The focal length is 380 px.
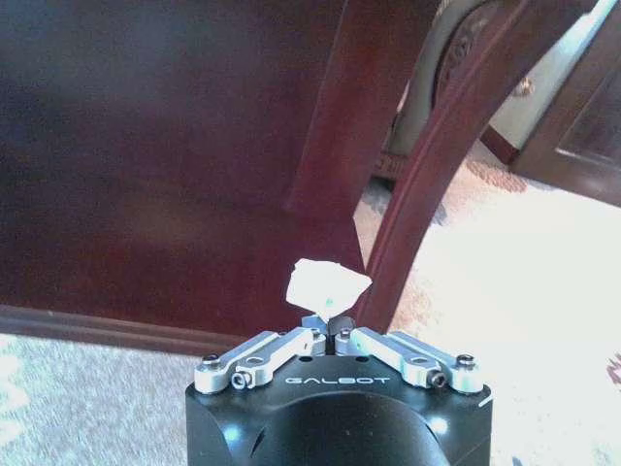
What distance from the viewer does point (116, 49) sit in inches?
22.97

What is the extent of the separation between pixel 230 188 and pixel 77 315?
351mm

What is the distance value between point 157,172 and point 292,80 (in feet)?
0.988

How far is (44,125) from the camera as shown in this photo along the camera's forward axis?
0.638 metres

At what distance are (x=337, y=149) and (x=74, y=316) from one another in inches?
20.18

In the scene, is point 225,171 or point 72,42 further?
point 225,171

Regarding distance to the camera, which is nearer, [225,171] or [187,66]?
[187,66]

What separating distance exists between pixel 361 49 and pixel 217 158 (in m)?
0.315

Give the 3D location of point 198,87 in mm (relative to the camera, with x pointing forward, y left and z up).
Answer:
(630, 179, 245)

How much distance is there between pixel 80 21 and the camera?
0.558m

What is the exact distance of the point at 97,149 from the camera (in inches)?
26.43

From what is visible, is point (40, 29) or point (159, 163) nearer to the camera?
point (40, 29)

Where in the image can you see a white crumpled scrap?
(327, 287)

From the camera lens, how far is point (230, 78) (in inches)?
24.65

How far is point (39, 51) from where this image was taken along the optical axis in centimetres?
57.2

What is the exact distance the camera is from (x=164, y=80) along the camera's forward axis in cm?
61.5

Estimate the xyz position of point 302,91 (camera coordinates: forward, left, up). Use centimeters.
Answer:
(65.1, 0.7, 24.7)

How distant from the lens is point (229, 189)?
745mm
